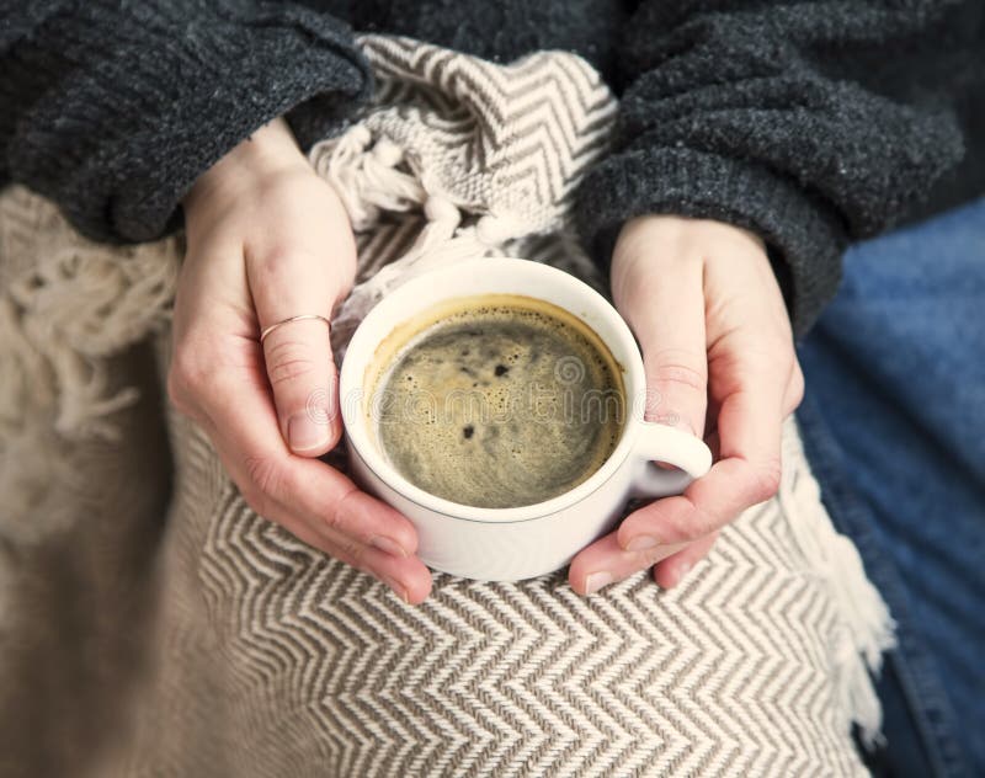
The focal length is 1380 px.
The white ceramic mug has a width of 100 mm.
The real width of the mug rim is roughly 95 mm.
The distance from the camera to the mug rim is 462 mm.
From the white ceramic mug located at (543, 520) to the mug rim located at (526, 275) it is 87 mm.
